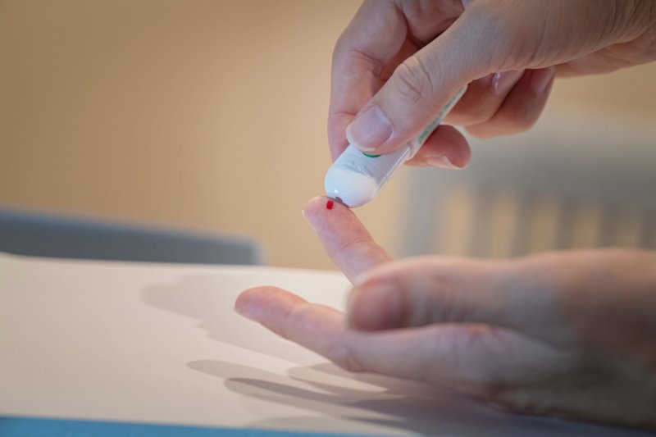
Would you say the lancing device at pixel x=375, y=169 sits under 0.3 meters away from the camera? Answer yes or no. no
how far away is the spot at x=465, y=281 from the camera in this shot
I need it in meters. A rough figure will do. About 0.32 meters.
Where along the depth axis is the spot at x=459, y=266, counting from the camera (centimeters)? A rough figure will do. The spot at x=459, y=266 sits about 32 centimeters away.
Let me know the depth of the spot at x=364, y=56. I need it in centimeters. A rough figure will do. 50 centimeters, roughly.
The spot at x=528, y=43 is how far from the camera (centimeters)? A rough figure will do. It's 46 centimeters away.
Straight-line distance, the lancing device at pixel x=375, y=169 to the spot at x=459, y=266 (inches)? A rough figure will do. Roughly 5 inches in a straight line.
